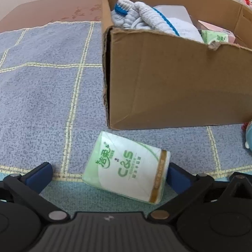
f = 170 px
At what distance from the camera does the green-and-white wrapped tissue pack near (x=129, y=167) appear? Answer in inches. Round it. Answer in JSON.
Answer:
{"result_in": 5}
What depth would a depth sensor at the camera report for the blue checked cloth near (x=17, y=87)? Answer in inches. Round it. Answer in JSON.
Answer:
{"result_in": 8}
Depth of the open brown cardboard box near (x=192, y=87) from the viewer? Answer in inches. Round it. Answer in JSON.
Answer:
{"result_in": 4}
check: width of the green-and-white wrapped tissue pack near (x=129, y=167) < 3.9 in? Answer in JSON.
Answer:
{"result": true}
